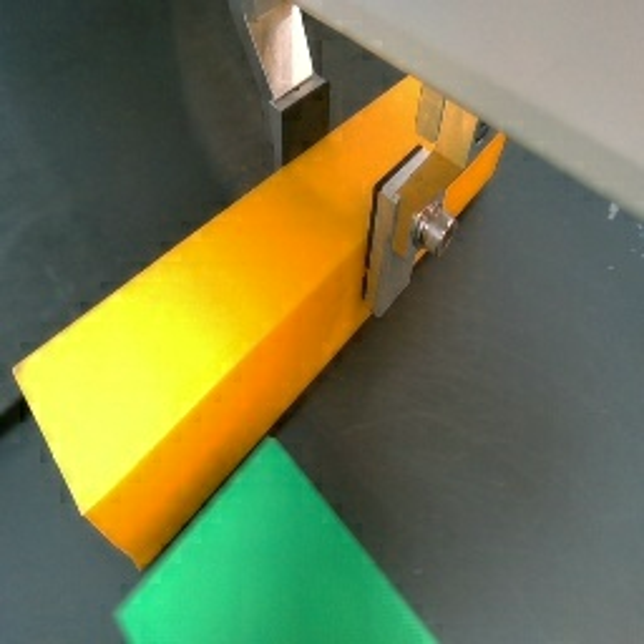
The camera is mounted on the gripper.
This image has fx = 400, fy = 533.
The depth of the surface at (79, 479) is 8 cm.
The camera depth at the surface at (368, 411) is 14 cm.
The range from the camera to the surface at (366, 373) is 15 cm.
